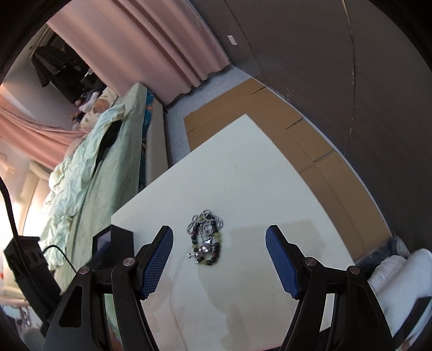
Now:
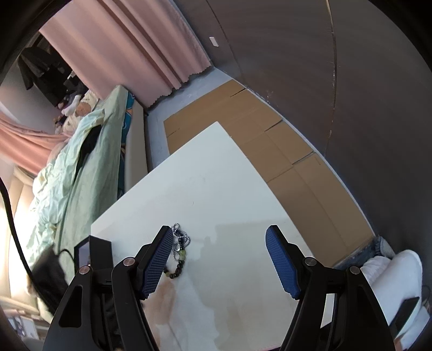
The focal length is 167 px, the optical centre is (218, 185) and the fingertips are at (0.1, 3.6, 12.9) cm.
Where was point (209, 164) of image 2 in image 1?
[240, 154]
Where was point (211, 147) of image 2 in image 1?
[241, 138]
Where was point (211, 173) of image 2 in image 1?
[242, 164]
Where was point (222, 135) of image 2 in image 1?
[252, 128]
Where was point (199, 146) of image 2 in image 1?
[229, 137]
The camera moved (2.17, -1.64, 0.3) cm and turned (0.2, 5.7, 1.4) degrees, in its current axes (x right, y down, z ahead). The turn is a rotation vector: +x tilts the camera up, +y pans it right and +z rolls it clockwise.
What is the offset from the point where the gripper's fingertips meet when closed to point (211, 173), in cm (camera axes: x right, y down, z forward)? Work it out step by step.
In image 1: (242, 164)
Lens distortion: small
Corrected for the turn = (242, 164) rotated by (-0.2, -5.7, -1.4) degrees = (225, 164)
Shift in x = 225 - 211 = 14 px
Pixels from centre = 225 - 218 = 7 px
Depth = (focal length · move right - pixels from centre · move ahead) / shift = (167 · 2.17 - 7 · 0.3) / 14 = (362.39 - 2.1) / 14 = 360.29 / 14 = 25.7 cm
Right of the camera = (x - centre x) · depth / focal length = (211 - 218) · 25.7 / 167 = -1.1 cm
Down from the camera = (y - centre y) · depth / focal length = (173 - 185) · 25.7 / 167 = -1.8 cm
From the fingertips = (right, down, depth) - fingertips = (-1.1, -1.8, 25.7) - (0.1, 3.6, 12.9) = (-1.2, -5.4, 12.8) cm
Between the fingers? no
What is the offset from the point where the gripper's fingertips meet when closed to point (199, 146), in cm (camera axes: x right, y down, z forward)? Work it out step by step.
In image 1: (229, 137)
Lens distortion: small
Corrected for the turn = (229, 137) rotated by (-0.2, -5.7, -1.4) degrees = (211, 138)
Shift in x = 211 - 199 = 12 px
Pixels from centre = 211 - 218 = -7 px
Depth = (focal length · move right - pixels from centre · move ahead) / shift = (167 · 2.17 - (-7) · 0.3) / 12 = (362.39 - (-2.1)) / 12 = 364.49 / 12 = 30.4 cm
Right of the camera ≈ -3.5 cm
Down from the camera ≈ -7.4 cm
From the fingertips = (right, down, depth) - fingertips = (-3.5, -7.4, 30.4) - (0.1, 3.6, 12.9) = (-3.6, -11.0, 17.5) cm
Between the fingers? no
